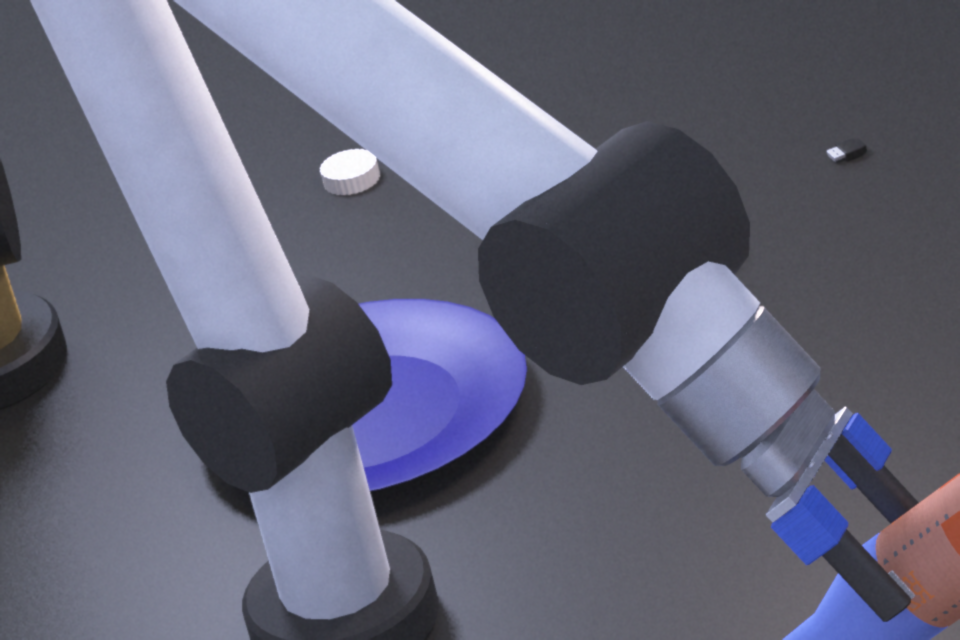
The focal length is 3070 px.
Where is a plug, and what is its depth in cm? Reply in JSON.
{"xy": [848, 150], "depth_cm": 240.2}
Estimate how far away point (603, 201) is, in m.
1.539
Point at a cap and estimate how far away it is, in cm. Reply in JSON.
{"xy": [350, 172], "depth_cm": 251.1}
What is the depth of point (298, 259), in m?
2.441
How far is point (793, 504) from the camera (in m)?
1.540
